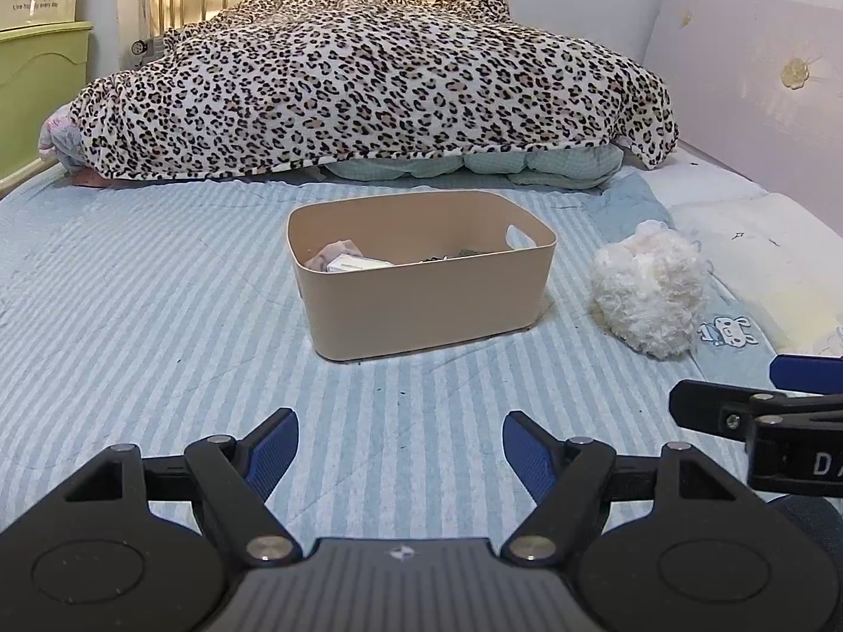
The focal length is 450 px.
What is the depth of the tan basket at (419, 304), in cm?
47.5
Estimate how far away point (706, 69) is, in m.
1.00
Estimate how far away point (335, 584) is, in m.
0.05
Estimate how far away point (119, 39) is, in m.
1.19
